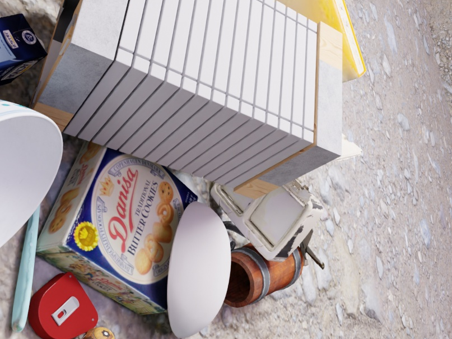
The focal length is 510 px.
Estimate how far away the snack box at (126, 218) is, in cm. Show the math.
Edge pixels: (38, 236), (167, 297)
True size ≈ 14.6 cm
Apparent size = √((167 − 38)² + (297 − 236)²) = 143 px
Depth = focal length × true size ÷ apparent size = 510 × 14.6 ÷ 143 = 52.1 cm
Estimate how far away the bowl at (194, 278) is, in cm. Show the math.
Edge pixels: (198, 201), (183, 338)
True size ≈ 15.3 cm
Apparent size = √((198 − 183)² + (338 − 201)²) = 138 px
Depth = focal length × true size ÷ apparent size = 510 × 15.3 ÷ 138 = 56.5 cm
